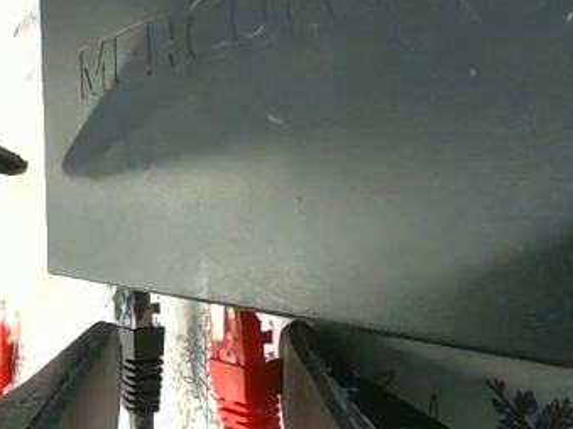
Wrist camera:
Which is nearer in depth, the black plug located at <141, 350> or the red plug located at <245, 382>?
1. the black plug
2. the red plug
2
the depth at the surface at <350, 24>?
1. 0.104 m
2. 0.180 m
1
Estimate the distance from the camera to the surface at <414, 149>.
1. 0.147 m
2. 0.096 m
2
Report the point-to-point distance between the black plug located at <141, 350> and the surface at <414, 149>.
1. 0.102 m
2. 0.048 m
1
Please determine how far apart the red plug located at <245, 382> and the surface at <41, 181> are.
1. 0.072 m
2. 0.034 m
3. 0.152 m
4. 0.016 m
3
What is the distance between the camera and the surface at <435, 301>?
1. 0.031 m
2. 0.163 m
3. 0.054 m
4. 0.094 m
4
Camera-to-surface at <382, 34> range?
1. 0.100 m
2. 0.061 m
1
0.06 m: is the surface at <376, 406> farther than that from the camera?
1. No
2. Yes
2
